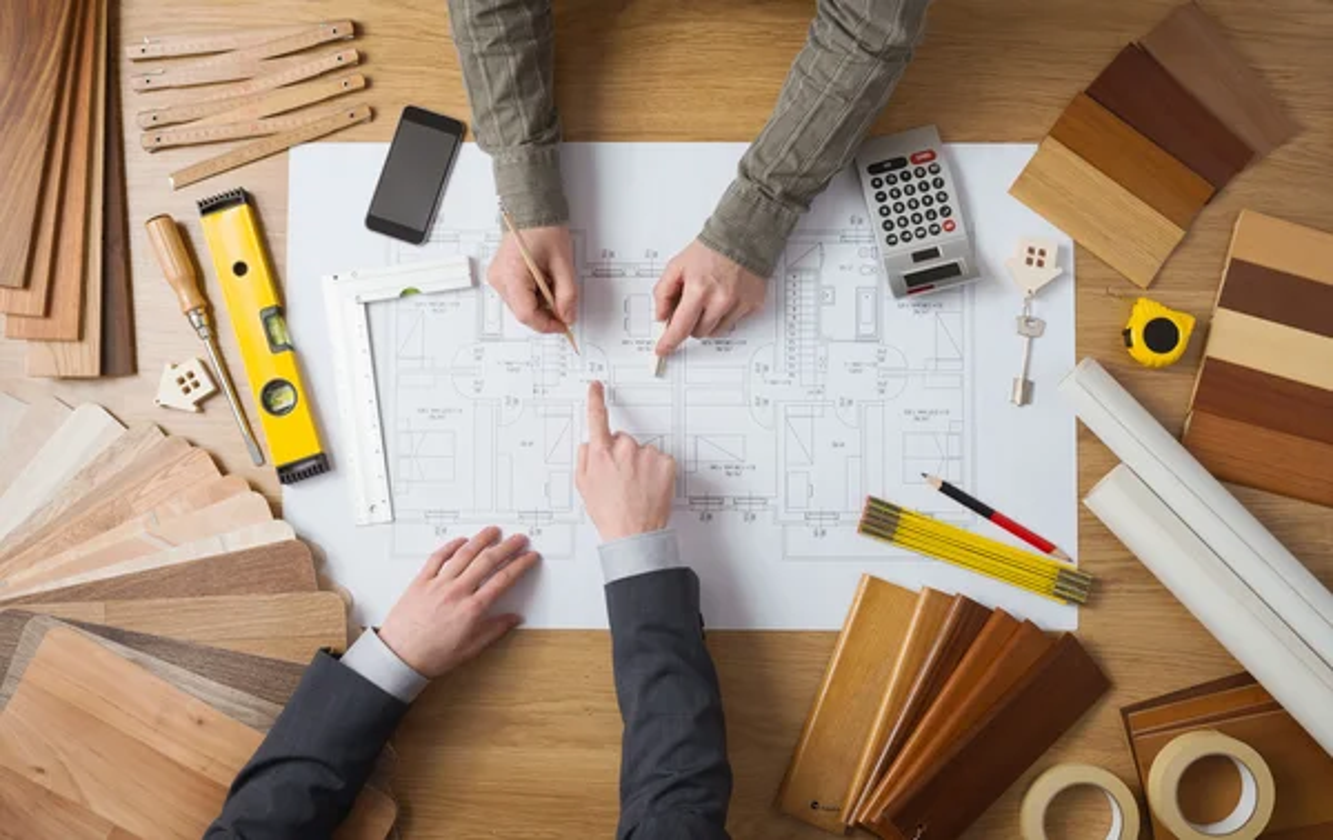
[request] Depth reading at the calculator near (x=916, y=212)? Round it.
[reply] 135 centimetres
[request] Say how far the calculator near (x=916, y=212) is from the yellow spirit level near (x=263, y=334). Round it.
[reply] 62 centimetres
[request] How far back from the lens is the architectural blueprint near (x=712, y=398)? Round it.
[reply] 135 centimetres
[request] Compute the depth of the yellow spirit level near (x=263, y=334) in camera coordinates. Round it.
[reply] 135 centimetres
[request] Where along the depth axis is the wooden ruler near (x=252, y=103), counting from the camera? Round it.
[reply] 137 centimetres
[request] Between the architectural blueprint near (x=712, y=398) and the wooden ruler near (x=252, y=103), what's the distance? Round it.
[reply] 52 centimetres
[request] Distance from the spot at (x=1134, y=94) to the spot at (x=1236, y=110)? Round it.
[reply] 10 centimetres
